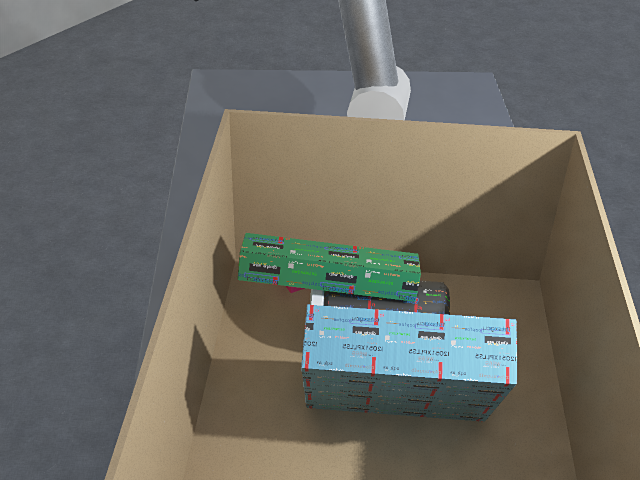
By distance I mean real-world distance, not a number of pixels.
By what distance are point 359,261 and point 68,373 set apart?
4.194 feet

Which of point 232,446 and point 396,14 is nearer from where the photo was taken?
point 232,446

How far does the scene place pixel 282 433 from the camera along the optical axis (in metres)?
0.887

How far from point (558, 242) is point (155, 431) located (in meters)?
0.531

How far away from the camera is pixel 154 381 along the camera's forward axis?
686 millimetres

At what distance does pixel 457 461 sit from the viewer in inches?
34.07

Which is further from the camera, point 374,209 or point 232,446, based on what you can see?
point 374,209

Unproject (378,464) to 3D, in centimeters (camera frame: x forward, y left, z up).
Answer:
(86.0, -5.9, -22.5)

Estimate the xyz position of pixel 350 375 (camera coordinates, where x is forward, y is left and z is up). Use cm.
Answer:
(76.9, -2.7, -12.2)

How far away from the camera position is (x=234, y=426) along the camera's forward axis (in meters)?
0.892

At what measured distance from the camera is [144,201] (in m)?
2.522

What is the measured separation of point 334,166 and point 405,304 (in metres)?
0.189

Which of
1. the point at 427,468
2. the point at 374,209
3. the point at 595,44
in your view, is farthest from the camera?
the point at 595,44

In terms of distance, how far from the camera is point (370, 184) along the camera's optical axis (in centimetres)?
101.5

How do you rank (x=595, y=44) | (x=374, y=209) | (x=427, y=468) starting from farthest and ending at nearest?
1. (x=595, y=44)
2. (x=374, y=209)
3. (x=427, y=468)

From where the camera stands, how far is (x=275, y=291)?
105.7cm

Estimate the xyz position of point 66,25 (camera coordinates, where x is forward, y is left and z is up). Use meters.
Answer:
(3.402, 1.007, 0.852)

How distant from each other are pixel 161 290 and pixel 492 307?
40.7cm

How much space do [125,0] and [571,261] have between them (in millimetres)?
3073

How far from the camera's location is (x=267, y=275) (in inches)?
35.91

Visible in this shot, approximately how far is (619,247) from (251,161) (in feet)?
5.532

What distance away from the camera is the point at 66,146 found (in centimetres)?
274.2
